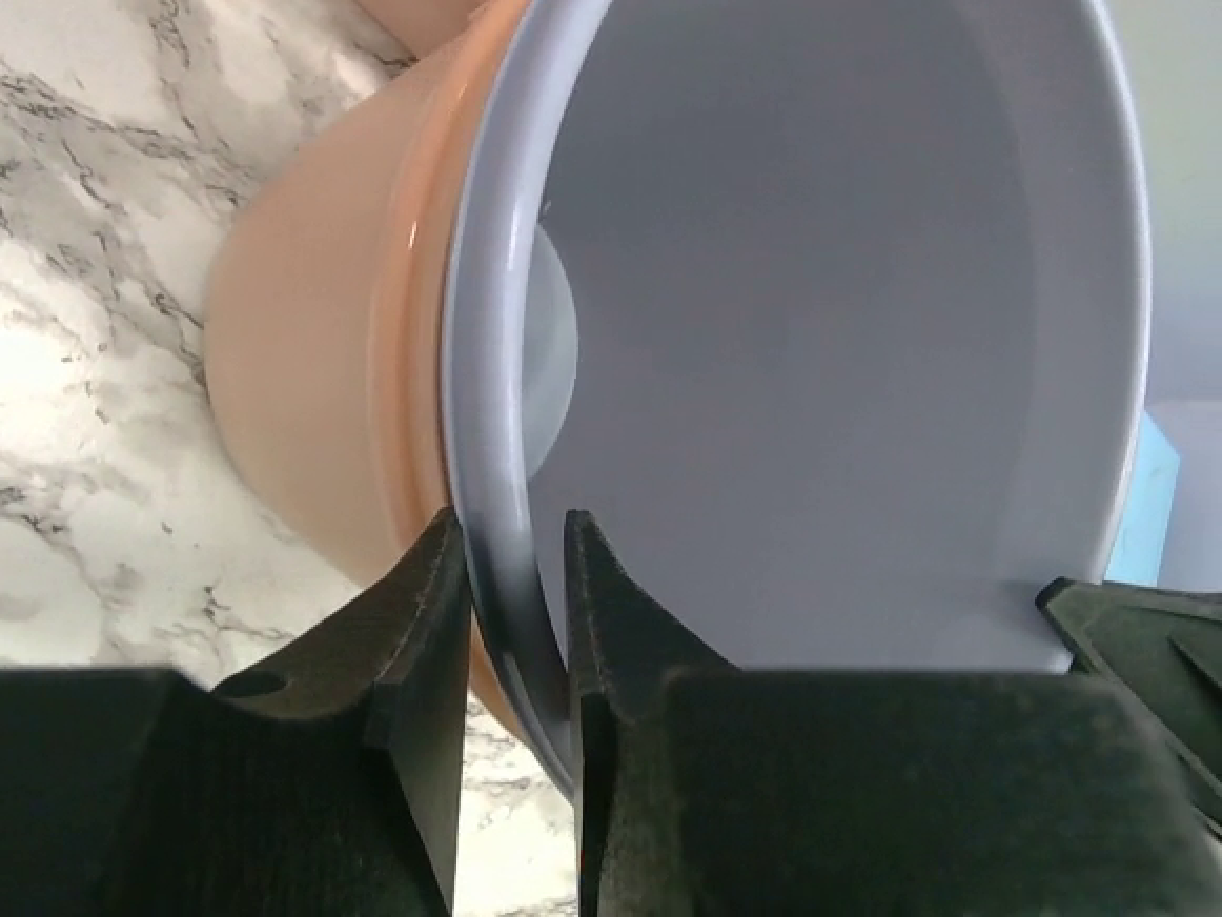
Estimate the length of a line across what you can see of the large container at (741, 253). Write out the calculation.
Physical size ≈ 33.8 cm
Edge pixels: (225, 434), (1147, 209)
Size in pixels = √((1147 − 225)² + (434 − 209)²) = 949 px
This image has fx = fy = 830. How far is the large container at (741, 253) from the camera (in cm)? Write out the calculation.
Distance = focal length × physical size ÷ size in pixels = 830 × 33.8 ÷ 949 = 29.6 cm
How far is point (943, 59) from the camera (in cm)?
25.3
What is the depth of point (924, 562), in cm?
27.8
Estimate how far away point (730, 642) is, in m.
0.265
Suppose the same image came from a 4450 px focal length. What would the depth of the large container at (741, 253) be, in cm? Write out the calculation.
Distance = focal length × physical size ÷ size in pixels = 4450 × 33.8 ÷ 949 = 158.5 cm
